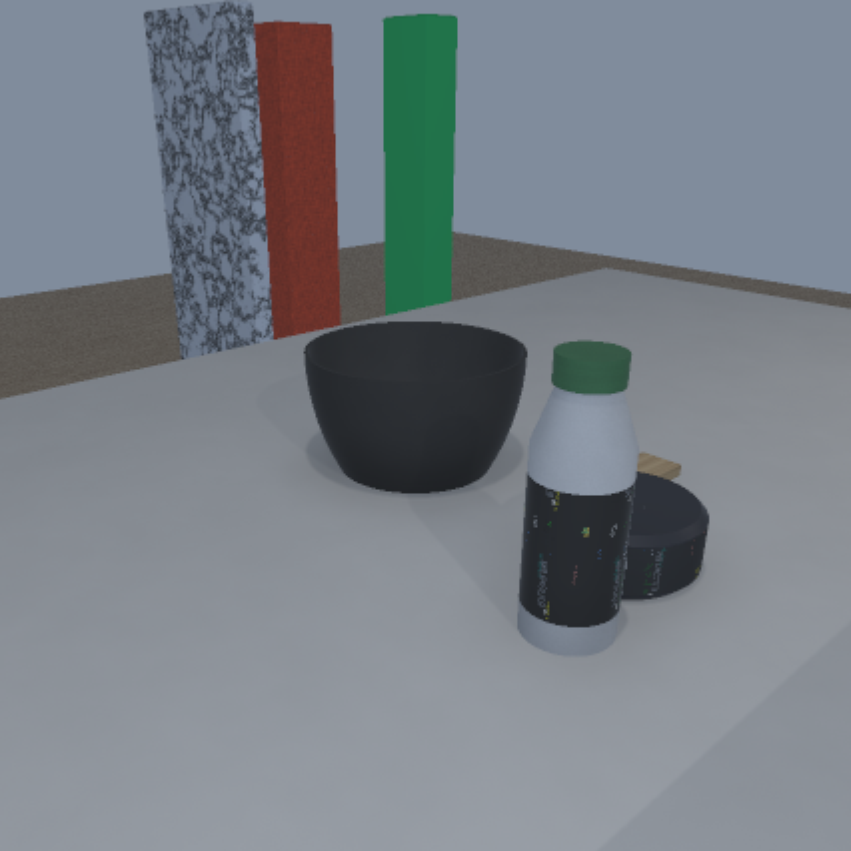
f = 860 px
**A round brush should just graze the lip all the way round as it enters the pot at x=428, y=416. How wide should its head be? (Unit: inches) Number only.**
5.2

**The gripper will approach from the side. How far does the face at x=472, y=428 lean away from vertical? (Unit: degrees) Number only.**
12

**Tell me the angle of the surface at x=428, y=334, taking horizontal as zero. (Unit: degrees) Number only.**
87

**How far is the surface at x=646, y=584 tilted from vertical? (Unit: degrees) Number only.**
0

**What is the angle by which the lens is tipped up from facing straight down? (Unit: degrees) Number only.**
69

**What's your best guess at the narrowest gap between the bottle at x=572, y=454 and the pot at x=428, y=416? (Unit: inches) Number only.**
4.4

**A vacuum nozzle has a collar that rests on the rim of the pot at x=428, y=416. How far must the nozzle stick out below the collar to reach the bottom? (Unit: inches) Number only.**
2.7

